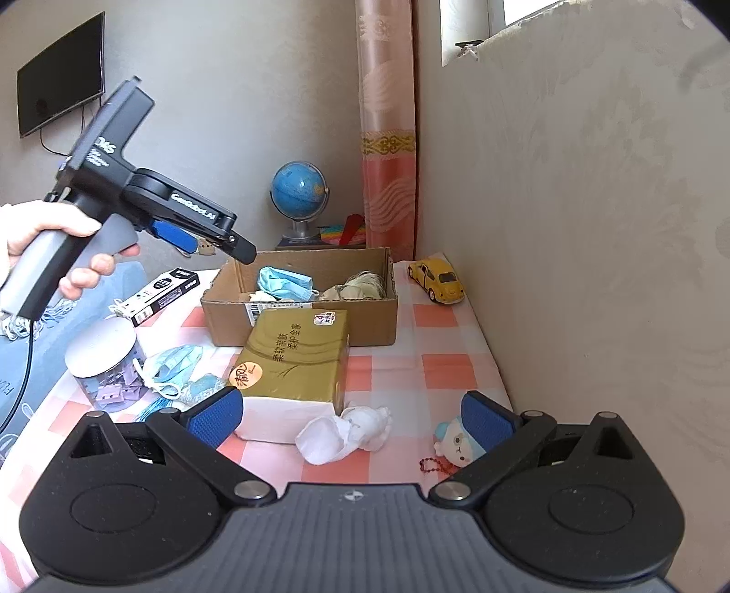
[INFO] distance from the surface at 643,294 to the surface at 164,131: 158.2 cm
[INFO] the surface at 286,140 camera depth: 118.7 cm
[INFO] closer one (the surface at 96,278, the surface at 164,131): The surface at 96,278
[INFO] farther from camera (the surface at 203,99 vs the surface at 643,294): The surface at 203,99
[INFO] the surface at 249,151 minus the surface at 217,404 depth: 109.3 cm
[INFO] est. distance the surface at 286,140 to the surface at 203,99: 40.8 cm
